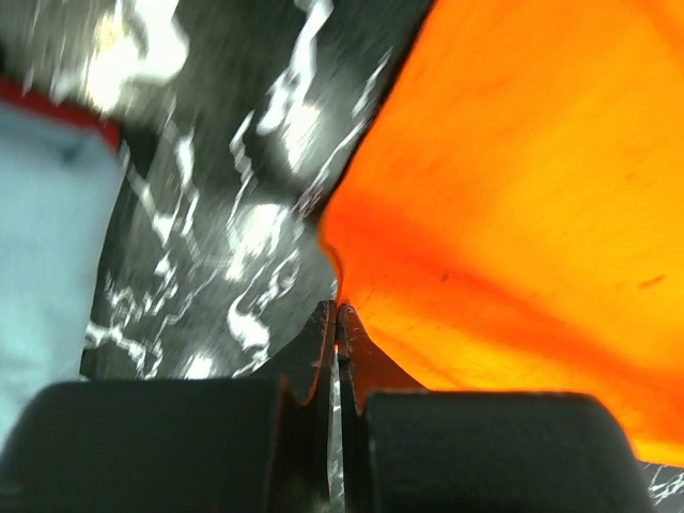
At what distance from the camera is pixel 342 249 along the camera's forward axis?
0.671ft

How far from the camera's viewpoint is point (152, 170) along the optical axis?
16.8cm

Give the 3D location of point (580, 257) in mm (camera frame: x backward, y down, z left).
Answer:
(-238, -2, -137)

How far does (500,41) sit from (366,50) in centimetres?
5.9

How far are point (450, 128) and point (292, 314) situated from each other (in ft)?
0.396

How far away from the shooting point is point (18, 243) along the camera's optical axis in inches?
4.94

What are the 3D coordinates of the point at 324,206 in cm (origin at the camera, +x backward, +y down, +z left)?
(-19.5, -2.5, 0.9)

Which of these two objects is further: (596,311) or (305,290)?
(596,311)

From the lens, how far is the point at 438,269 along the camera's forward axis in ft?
0.728

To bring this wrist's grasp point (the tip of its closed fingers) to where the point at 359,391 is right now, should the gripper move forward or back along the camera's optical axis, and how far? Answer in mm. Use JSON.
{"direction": "back", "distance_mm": 76}

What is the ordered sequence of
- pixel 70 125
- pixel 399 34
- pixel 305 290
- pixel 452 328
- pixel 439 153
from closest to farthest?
pixel 70 125
pixel 399 34
pixel 439 153
pixel 305 290
pixel 452 328

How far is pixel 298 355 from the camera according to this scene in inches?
3.74

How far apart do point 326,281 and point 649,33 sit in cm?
18.7

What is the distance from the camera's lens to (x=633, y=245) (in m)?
0.242

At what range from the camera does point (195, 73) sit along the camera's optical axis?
155mm

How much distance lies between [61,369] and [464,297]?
194mm

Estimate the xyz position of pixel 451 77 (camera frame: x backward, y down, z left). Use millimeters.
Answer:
(-179, -79, -47)

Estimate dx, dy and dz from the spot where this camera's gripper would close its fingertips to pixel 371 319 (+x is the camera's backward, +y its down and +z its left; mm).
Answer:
(-76, 12, -17)

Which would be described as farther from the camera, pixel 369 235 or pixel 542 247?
pixel 542 247

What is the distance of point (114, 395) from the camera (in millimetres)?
34

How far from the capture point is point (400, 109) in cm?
18.0

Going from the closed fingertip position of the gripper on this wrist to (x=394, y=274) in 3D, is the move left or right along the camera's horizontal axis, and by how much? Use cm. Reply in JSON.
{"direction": "right", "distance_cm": 2.9}

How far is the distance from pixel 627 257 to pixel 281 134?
0.702 feet

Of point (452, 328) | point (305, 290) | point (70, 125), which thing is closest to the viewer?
point (70, 125)

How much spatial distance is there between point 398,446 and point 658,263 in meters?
0.292

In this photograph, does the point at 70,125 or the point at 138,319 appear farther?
the point at 138,319

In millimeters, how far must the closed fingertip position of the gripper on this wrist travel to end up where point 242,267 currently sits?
71
